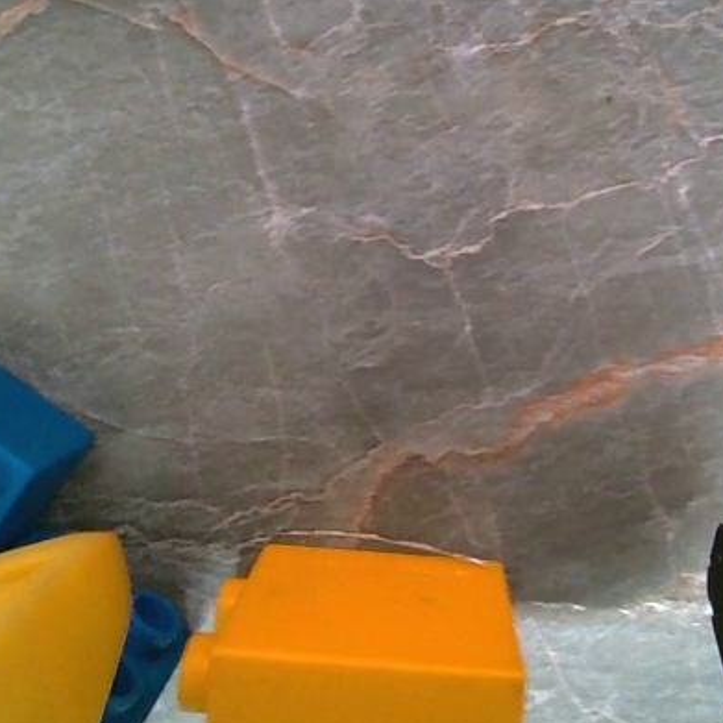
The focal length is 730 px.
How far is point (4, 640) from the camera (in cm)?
6.7
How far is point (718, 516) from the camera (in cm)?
11.7
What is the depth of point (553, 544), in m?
0.117
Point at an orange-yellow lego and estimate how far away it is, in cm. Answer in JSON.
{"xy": [368, 642], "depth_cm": 9.1}
